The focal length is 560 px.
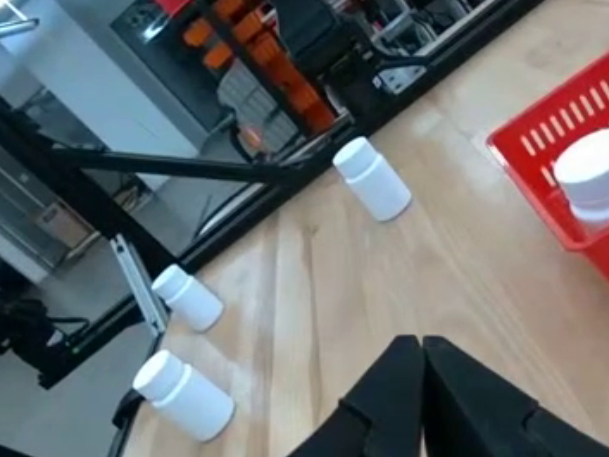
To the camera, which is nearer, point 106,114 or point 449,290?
point 449,290

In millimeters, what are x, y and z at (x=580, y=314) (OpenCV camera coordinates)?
(141, 44, 270)

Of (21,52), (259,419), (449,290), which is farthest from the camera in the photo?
(21,52)

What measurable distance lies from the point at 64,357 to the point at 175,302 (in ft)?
1.230

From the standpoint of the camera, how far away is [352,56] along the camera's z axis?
0.695m

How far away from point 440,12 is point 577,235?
2.174 metres

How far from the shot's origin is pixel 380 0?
2192mm

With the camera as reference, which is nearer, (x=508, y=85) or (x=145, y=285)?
(x=508, y=85)

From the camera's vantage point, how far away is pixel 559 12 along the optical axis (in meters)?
0.599

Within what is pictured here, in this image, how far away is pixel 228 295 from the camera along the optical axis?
65.1cm

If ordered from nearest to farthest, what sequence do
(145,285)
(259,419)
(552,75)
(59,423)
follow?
(259,419) → (552,75) → (145,285) → (59,423)

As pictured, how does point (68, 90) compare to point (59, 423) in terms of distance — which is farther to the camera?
point (68, 90)

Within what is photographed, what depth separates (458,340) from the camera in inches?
12.62

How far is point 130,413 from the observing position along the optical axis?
58.8 cm

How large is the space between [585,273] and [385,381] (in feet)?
0.832

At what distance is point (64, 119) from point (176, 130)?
853 millimetres

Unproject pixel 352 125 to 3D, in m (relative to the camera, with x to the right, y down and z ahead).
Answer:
(0.066, -0.135, 0.740)

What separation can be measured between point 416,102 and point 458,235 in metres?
0.342

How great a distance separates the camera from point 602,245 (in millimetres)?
225

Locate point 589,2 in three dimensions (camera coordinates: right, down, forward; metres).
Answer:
(0.295, -0.234, 0.562)

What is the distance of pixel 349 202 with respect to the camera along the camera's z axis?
1.992 ft

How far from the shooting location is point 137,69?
185.24 inches

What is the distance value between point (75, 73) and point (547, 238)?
4.889 metres
